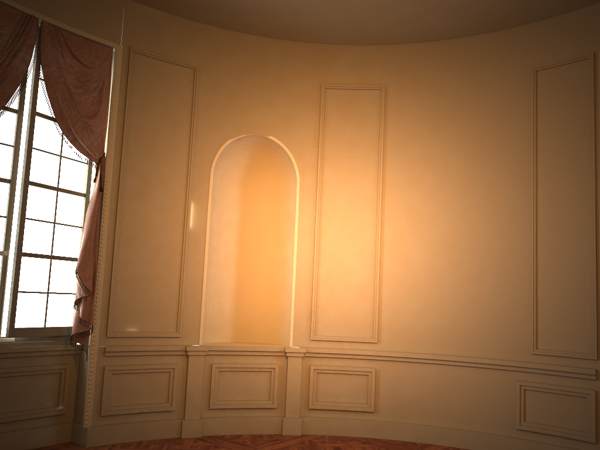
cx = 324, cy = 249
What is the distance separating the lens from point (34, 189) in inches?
179

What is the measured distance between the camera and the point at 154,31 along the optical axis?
5.25 meters

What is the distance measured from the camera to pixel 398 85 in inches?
226

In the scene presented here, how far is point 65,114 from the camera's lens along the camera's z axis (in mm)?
4633

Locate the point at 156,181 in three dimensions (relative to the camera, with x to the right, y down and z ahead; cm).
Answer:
(-167, -67, 516)

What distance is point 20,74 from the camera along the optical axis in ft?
14.4

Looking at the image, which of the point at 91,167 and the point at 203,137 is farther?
the point at 203,137

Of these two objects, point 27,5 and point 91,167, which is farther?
point 91,167

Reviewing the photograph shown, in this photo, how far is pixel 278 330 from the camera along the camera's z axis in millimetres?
5753

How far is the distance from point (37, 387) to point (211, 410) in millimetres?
1594

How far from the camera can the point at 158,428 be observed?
4990 millimetres

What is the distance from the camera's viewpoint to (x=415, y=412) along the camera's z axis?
5317 millimetres

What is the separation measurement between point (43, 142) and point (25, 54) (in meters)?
0.74

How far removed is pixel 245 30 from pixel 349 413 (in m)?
4.24

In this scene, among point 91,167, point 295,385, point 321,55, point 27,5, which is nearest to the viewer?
point 27,5

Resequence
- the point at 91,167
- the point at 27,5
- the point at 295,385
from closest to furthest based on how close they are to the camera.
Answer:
1. the point at 27,5
2. the point at 91,167
3. the point at 295,385

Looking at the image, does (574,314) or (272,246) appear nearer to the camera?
(574,314)

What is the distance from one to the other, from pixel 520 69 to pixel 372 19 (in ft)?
5.17

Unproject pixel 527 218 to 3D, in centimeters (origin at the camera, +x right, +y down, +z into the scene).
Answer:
(198, -30, 506)

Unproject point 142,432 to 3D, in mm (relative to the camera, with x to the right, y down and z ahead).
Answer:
(-1714, 1731, 4913)

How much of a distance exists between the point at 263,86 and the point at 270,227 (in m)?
1.55

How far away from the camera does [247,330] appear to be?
19.2ft

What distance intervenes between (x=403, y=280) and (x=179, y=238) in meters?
2.35
